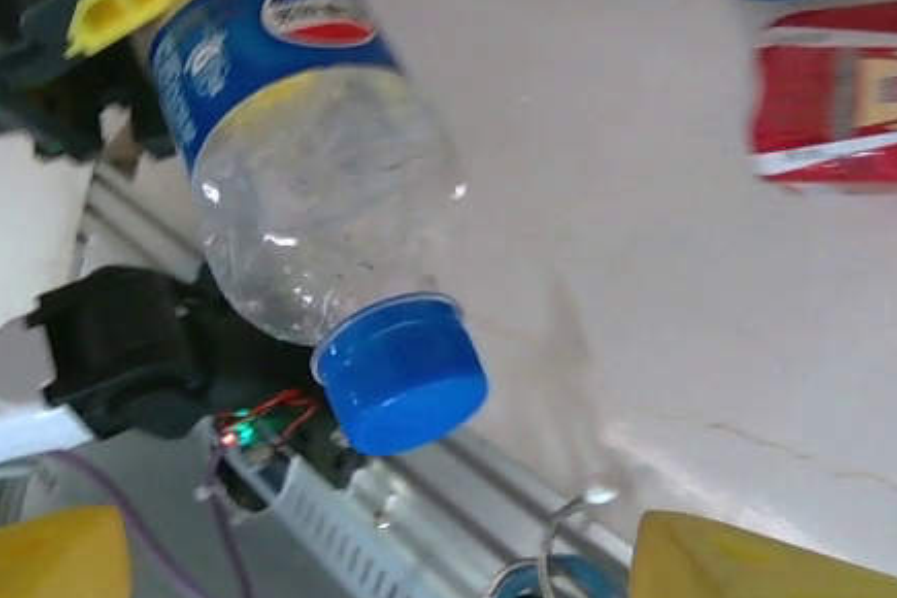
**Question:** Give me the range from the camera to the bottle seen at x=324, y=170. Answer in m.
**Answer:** 0.165 metres

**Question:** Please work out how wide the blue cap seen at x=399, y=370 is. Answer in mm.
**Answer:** 29 millimetres

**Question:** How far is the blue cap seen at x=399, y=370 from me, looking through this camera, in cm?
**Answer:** 14.9 centimetres

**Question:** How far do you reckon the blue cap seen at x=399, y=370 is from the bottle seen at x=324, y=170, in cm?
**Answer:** 4.4 centimetres

